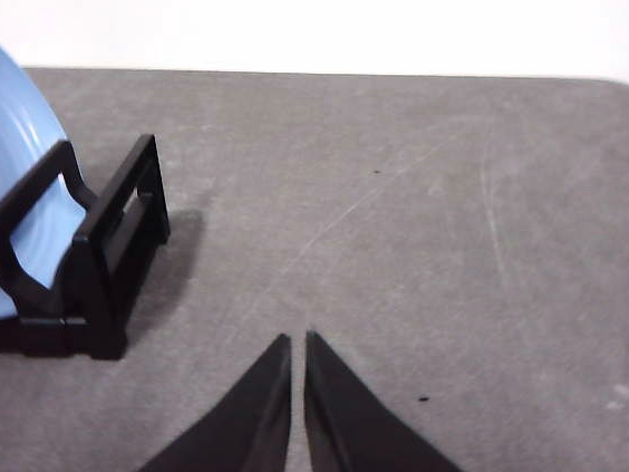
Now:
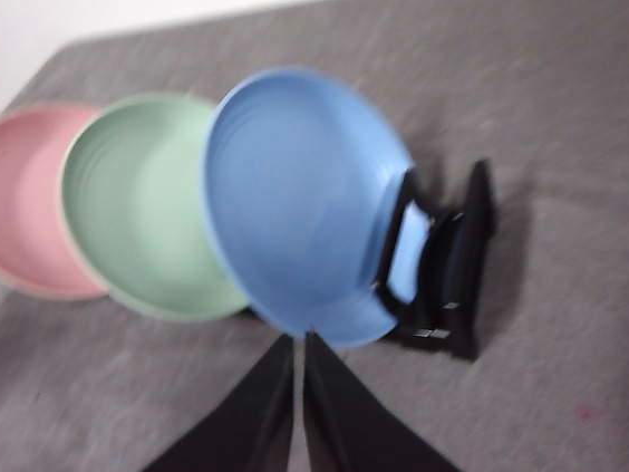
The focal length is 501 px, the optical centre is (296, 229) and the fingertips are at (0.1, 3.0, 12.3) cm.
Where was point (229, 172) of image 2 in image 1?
out of view
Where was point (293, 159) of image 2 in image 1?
out of view
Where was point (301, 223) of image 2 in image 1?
out of view
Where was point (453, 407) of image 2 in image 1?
[81, 413]
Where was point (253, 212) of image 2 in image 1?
out of view
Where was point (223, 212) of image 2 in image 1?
out of view
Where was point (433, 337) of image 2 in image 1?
[64, 325]
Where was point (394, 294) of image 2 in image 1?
[15, 262]
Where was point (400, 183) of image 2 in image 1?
[51, 150]
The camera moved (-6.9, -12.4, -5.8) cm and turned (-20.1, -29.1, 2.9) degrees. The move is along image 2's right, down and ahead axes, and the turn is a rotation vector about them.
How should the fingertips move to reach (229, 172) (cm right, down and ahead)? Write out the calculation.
In image 1: out of view, so can't triangulate
Depth ≈ 33.8 cm
Right of the camera = (x - centre x) * depth / focal length = (229 - 296) * 33.8 / 501 = -4.5 cm
Down from the camera = (y - centre y) * depth / focal length = (172 - 229) * 33.8 / 501 = -3.8 cm
From the fingertips = (right, down, depth) - fingertips = (-4.5, -3.8, 33.8) - (0.1, 3.0, 12.3) = (-4.6, -6.8, 21.5) cm
Would closing now pinch that exact spot? no
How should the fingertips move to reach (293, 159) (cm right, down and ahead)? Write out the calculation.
In image 1: out of view, so can't triangulate
Depth ≈ 37.6 cm
Right of the camera = (x - centre x) * depth / focal length = (293 - 296) * 37.6 / 501 = -0.2 cm
Down from the camera = (y - centre y) * depth / focal length = (159 - 229) * 37.6 / 501 = -5.3 cm
From the fingertips = (right, down, depth) - fingertips = (-0.2, -5.3, 37.6) - (0.1, 3.0, 12.3) = (-0.3, -8.3, 25.3) cm
Would closing now pinch that exact spot? no
